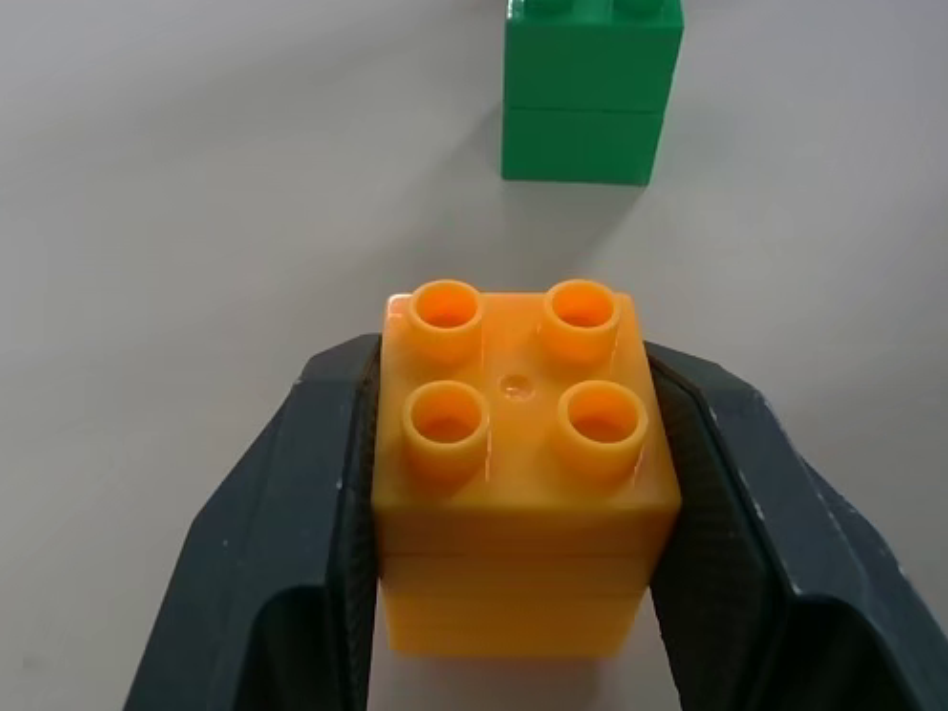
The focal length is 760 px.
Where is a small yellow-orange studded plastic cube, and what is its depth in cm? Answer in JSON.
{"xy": [524, 461], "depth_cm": 7.6}
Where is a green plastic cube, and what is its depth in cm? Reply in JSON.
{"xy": [593, 12], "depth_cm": 13.7}
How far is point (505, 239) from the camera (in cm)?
15.0
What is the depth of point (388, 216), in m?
0.16
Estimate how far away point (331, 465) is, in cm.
6.8
